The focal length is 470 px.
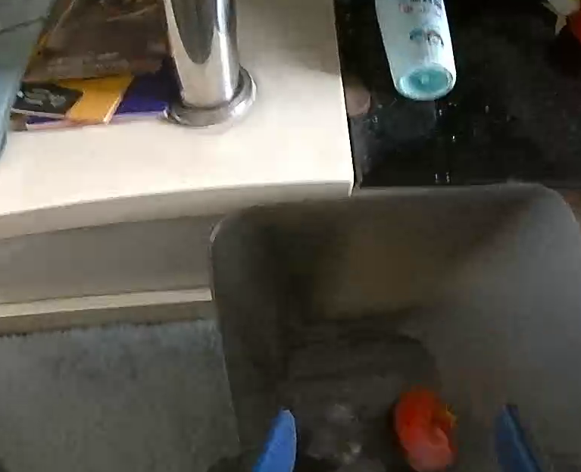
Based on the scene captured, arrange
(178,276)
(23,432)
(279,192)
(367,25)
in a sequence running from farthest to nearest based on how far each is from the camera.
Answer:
1. (23,432)
2. (178,276)
3. (367,25)
4. (279,192)

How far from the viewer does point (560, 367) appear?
206 mm

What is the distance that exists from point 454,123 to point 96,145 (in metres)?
0.21

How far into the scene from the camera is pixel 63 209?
9.09 inches

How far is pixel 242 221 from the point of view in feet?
0.71

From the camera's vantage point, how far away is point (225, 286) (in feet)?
0.67

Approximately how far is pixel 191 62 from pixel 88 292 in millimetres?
220

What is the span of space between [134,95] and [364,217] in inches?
5.78

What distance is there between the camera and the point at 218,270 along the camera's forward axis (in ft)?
0.68

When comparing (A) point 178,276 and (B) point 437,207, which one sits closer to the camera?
(B) point 437,207

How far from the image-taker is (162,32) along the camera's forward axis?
26.5 cm

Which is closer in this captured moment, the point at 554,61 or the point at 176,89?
the point at 176,89

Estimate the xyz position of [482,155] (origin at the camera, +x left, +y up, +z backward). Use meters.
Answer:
(-0.111, 0.050, -0.256)

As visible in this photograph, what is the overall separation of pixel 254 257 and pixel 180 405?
0.791 feet

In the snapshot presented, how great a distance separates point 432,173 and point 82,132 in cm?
19.8

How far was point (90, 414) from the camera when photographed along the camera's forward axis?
38.6 cm

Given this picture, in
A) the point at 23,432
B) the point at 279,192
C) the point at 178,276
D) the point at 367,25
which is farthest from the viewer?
the point at 23,432

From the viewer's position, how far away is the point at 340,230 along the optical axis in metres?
0.24

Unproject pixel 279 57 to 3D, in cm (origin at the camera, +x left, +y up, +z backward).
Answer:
(1.1, 10.9, -27.2)

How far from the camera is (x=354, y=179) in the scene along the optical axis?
0.25 metres

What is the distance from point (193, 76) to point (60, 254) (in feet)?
0.47

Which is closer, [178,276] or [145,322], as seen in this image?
[178,276]

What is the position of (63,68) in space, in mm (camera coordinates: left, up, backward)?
(146, 105, -254)
